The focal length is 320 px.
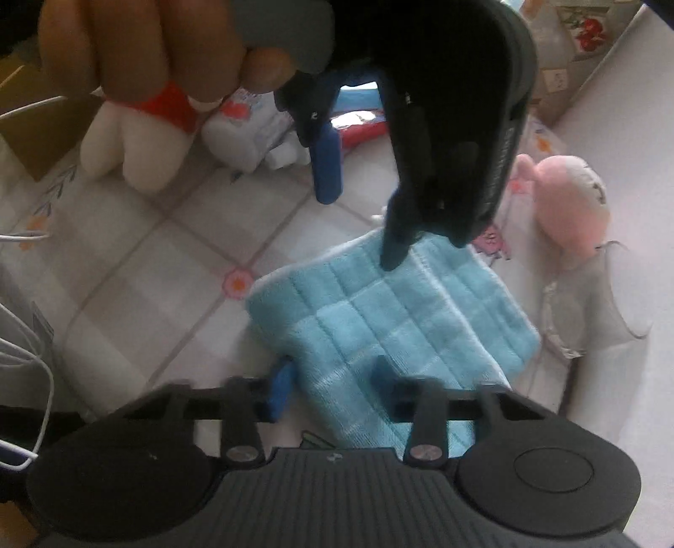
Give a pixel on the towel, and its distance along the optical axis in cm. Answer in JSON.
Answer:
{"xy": [379, 321], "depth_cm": 16.1}

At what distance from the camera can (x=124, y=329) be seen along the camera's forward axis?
0.503 feet

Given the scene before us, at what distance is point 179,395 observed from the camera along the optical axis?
8.5cm

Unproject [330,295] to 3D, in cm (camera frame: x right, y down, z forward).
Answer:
(-0.3, 0.3, 15.8)

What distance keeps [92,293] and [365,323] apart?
172 millimetres

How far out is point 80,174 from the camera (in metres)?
0.183

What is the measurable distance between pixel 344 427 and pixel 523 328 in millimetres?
137

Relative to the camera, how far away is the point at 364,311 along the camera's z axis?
16.1cm

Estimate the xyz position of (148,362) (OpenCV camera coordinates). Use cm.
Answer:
(-10.3, 4.1, 14.9)

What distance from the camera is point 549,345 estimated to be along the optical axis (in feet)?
0.677

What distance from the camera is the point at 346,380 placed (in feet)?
0.473

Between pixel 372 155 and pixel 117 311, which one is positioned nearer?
pixel 117 311

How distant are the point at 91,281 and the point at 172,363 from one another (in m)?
0.086

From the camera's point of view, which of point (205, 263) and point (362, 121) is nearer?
point (205, 263)

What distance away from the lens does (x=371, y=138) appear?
244 mm

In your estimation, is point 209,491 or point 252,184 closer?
point 209,491

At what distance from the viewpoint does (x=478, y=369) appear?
16.2 centimetres

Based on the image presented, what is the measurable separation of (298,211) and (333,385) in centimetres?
11.9
